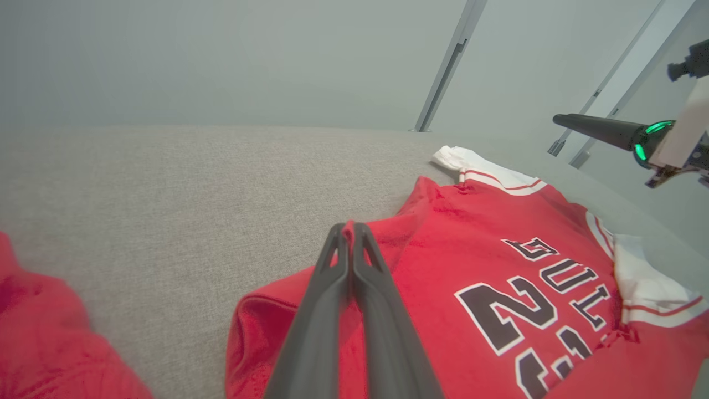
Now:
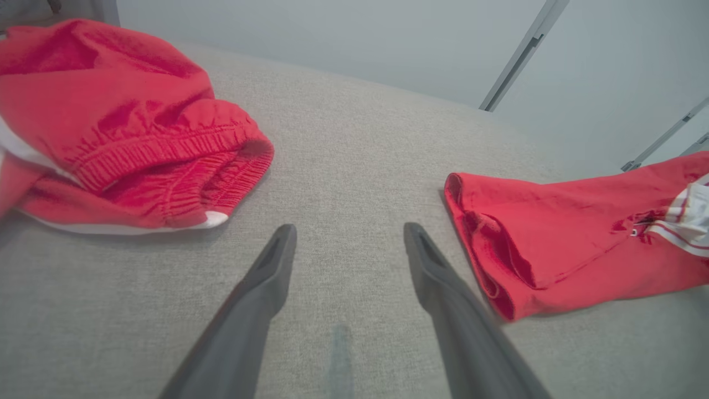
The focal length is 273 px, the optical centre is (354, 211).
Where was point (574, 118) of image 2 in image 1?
[504, 114]
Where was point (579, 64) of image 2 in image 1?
[502, 62]
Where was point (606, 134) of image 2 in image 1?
[534, 122]
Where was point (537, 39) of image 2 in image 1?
[462, 44]
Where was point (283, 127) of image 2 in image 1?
[180, 281]
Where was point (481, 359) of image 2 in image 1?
on the gripper
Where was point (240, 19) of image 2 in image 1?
[118, 69]
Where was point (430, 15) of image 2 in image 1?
[351, 35]
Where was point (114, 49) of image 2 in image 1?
out of view
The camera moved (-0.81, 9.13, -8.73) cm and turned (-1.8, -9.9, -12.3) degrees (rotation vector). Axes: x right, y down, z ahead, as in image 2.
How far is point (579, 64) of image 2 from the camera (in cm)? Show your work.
In image 1: (502, 62)
Lens distortion: too large to triangulate
Depth ≈ 80.4 cm
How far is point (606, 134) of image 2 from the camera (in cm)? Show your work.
In image 1: (534, 122)
Lens distortion: too large to triangulate
Depth ≈ 104.3 cm
